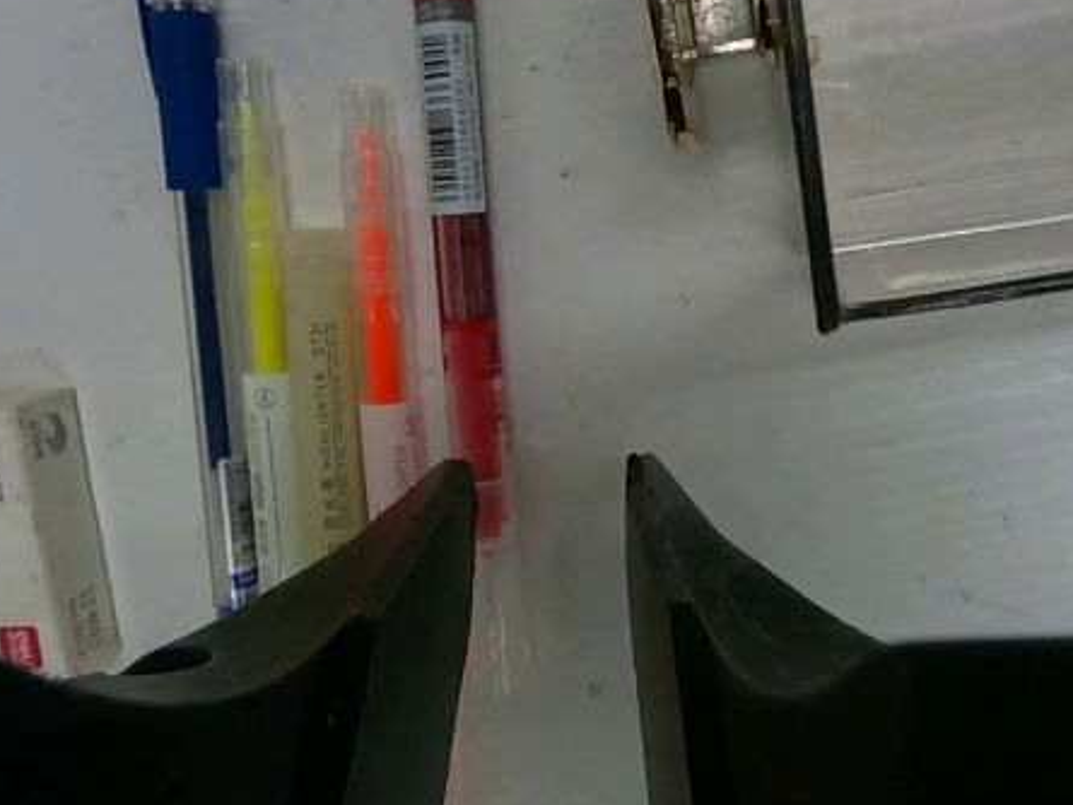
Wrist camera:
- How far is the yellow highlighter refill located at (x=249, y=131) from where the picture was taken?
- Approximately 16.2 centimetres.
